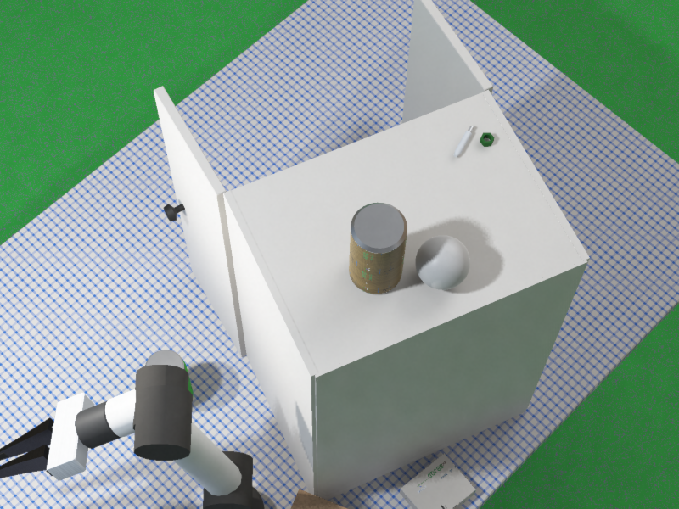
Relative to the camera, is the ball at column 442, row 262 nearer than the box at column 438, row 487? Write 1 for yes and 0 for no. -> 1
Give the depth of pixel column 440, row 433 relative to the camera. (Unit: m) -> 2.01 metres.
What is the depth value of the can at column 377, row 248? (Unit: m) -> 1.49 metres.
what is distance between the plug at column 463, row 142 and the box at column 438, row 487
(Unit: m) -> 0.62 metres.
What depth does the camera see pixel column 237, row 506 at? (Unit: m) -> 1.86 metres.
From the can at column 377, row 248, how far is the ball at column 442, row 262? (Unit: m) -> 0.10 metres.
